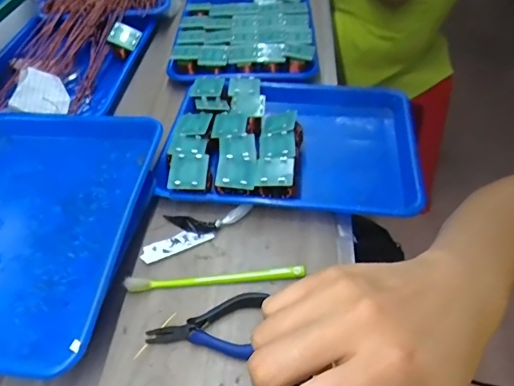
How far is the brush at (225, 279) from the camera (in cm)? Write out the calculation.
Edge pixels: (124, 286), (306, 272)
Physical span parallel to the image plane: about 19.4 cm
Span in pixels = sqrt((306 - 124)^2 + (286 - 272)^2) = 183 px
Focal length: about 430 px
Depth = focal length * physical span / span in pixels = 430 * 19.4 / 183 = 45.6 cm
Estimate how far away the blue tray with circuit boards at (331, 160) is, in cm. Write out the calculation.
Edge pixels: (155, 165), (423, 184)
Physical span parallel to the image plane: about 35.9 cm
Span in pixels = sqrt((423 - 155)^2 + (184 - 165)^2) = 269 px
Depth = focal length * physical span / span in pixels = 430 * 35.9 / 269 = 57.4 cm
